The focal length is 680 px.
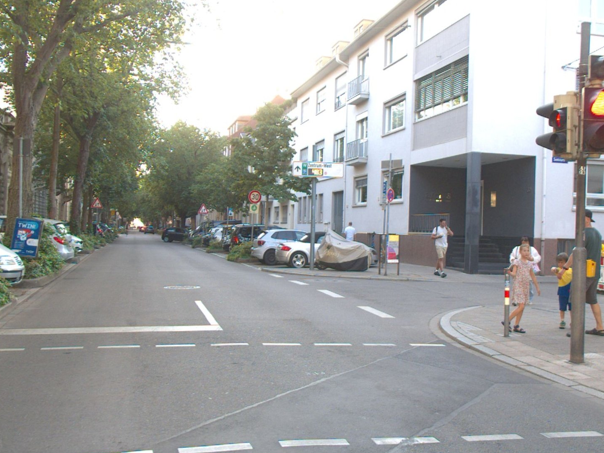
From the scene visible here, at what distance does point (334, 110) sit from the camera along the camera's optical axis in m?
40.3

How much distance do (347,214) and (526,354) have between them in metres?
28.4

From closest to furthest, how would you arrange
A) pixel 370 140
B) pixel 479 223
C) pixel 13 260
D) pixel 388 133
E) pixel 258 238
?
pixel 13 260
pixel 479 223
pixel 258 238
pixel 388 133
pixel 370 140

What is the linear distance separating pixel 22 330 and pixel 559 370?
7.16 m

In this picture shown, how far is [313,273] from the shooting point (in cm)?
2198

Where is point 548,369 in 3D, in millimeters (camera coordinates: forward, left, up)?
(7818, -2855, -1577)

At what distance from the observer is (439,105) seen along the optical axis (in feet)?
88.4

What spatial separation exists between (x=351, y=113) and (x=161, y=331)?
28451 millimetres

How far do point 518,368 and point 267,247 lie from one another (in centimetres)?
2022

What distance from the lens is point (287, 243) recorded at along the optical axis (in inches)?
1005

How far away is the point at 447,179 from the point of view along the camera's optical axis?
29.0 m

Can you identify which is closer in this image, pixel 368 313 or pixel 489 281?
pixel 368 313

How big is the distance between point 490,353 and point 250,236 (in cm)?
2573

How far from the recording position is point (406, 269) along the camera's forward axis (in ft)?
80.3

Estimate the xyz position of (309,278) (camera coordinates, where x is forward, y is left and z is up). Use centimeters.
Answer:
(2038, -23, -148)

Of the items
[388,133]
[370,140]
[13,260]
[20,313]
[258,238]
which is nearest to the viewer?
[20,313]

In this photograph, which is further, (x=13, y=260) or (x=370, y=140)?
(x=370, y=140)

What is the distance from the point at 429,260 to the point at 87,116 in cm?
1912

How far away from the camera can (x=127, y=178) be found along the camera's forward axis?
48.6m

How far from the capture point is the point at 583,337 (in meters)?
9.70

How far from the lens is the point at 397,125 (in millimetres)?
30992

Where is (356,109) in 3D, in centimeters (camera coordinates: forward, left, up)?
(3603, -288, 594)

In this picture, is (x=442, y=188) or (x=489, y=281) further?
(x=442, y=188)
